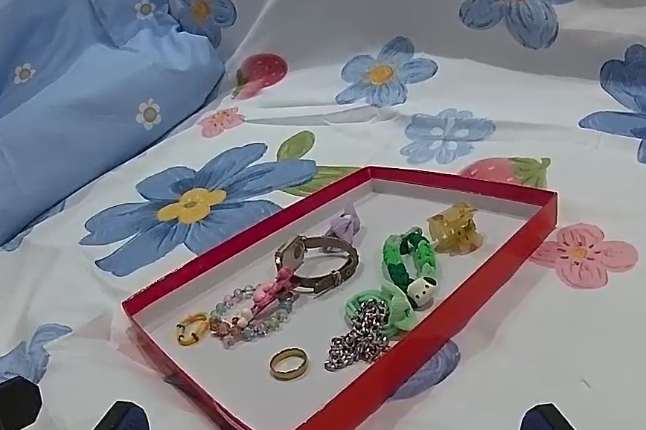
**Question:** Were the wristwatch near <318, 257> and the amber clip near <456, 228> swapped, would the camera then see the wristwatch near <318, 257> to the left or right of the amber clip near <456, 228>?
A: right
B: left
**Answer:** A

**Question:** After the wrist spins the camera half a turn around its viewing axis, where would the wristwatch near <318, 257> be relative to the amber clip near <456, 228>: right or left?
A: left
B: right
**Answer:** B

